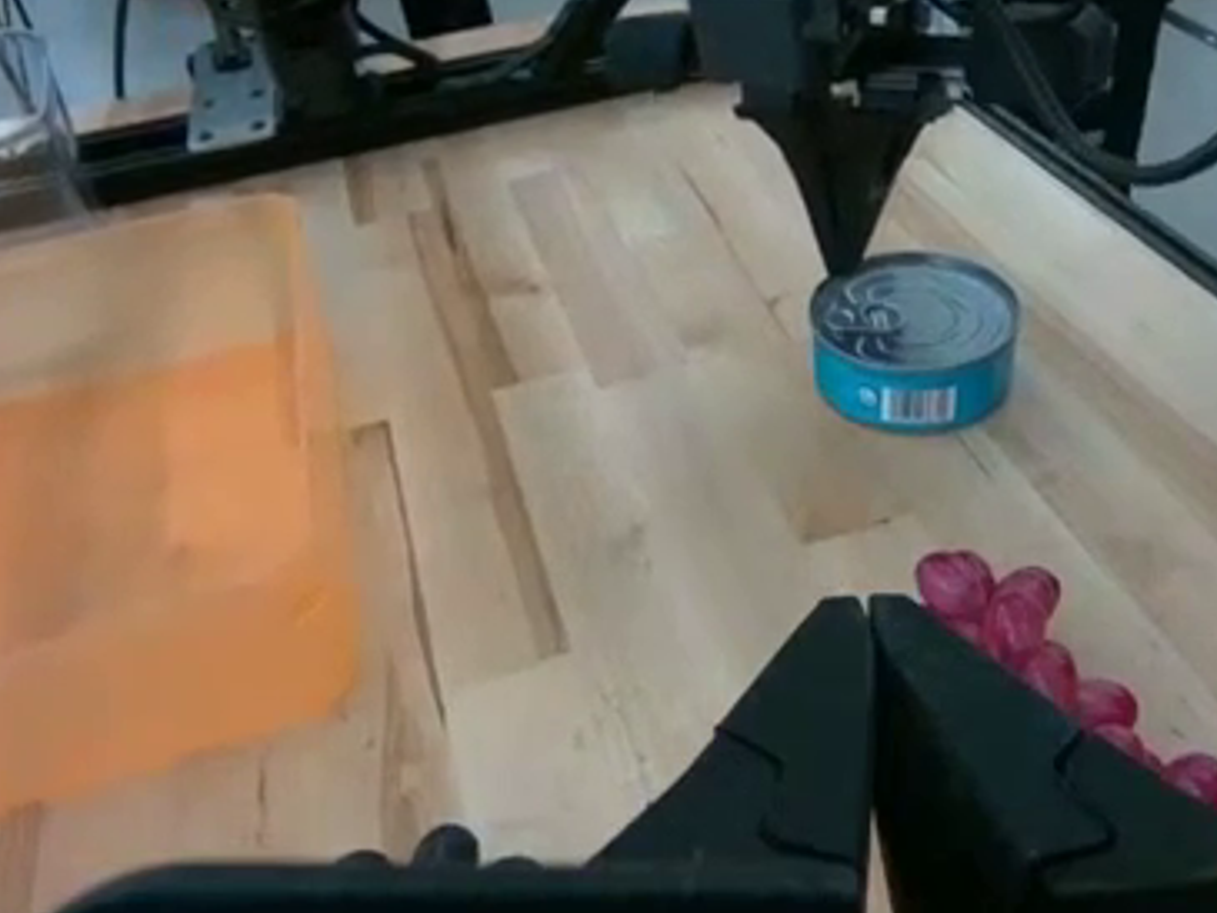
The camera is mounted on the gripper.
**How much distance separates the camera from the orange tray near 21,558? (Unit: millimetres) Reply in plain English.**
From the viewpoint of this photo, the orange tray near 21,558 is 409mm away.

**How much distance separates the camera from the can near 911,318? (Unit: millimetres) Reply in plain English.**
From the viewpoint of this photo, the can near 911,318 is 437mm away.

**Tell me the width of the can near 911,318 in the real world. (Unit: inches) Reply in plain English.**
Width-wise, the can near 911,318 comes in at 3.1in.

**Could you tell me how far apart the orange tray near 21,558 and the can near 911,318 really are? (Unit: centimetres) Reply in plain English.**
A straight line from the orange tray near 21,558 to the can near 911,318 would be 35.7cm long.

